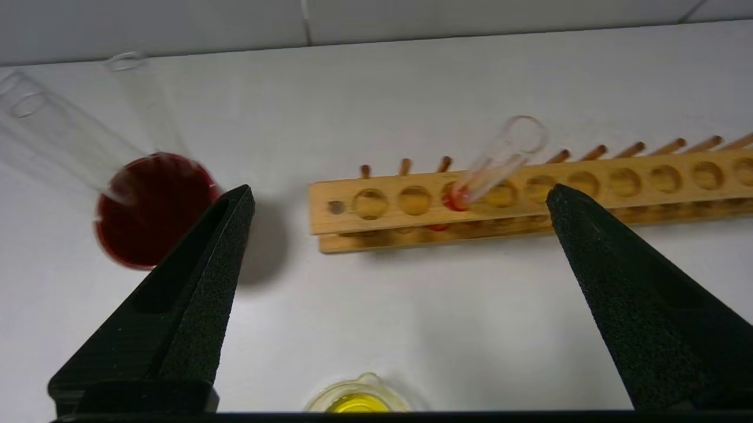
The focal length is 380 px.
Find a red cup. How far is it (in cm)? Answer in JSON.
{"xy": [168, 190], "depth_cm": 28.8}
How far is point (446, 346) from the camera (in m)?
0.32
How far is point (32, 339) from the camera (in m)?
0.31
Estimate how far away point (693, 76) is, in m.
0.40
